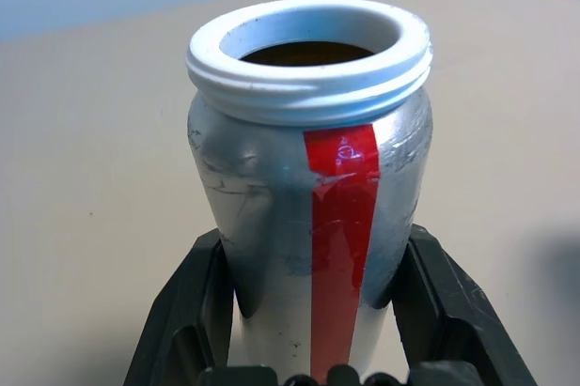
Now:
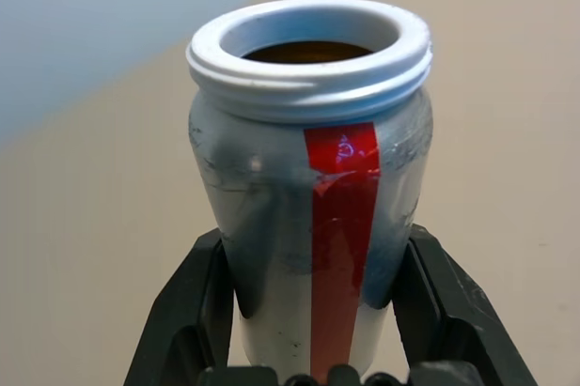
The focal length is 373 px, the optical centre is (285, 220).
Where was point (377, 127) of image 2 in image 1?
moved
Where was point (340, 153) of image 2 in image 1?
moved
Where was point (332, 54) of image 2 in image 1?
moved
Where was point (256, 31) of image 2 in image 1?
moved
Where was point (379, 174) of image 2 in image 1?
on the gripper
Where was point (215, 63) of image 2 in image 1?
on the gripper
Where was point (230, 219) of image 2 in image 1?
on the gripper
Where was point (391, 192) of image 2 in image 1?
on the gripper
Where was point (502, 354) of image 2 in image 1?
on the gripper
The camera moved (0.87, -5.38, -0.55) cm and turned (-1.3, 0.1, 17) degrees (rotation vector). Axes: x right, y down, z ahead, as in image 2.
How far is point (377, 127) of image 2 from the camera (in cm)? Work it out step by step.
Match in image 1: it moved, so can't triangulate
Depth ≈ 6.5 cm
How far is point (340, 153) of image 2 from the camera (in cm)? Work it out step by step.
Match in image 1: it moved, so can't triangulate
Depth ≈ 6.4 cm
